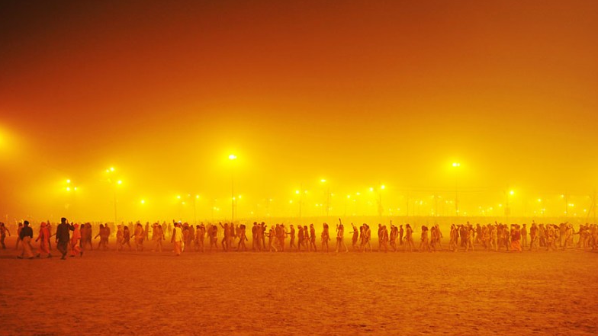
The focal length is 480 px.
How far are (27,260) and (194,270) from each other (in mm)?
10585

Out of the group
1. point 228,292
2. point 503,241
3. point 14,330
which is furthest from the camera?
point 503,241

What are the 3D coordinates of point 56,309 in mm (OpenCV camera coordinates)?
(-6170, 3624, 12374)

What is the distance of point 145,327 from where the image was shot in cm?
1043

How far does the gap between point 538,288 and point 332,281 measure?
22.6 feet

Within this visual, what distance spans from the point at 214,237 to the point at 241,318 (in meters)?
23.5

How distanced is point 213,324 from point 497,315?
6.70 meters

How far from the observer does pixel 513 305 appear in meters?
12.5

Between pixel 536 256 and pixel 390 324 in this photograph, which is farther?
pixel 536 256

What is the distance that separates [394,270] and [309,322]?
419 inches

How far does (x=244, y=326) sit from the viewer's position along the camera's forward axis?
34.1ft

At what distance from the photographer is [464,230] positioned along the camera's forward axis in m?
33.8

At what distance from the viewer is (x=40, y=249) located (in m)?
27.3

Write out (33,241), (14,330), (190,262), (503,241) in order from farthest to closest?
(33,241) > (503,241) > (190,262) > (14,330)

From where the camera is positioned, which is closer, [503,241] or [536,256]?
[536,256]

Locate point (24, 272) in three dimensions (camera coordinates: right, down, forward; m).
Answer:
(-11.44, 4.37, 20.32)

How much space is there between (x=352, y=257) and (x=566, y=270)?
1107 cm

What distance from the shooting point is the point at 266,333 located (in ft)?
32.1

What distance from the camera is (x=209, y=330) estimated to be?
10087 millimetres

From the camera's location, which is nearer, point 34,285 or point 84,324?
point 84,324

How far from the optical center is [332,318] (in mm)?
11188

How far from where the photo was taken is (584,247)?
3531 cm

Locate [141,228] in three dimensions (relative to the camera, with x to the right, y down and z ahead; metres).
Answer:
(-10.90, 4.24, 33.46)
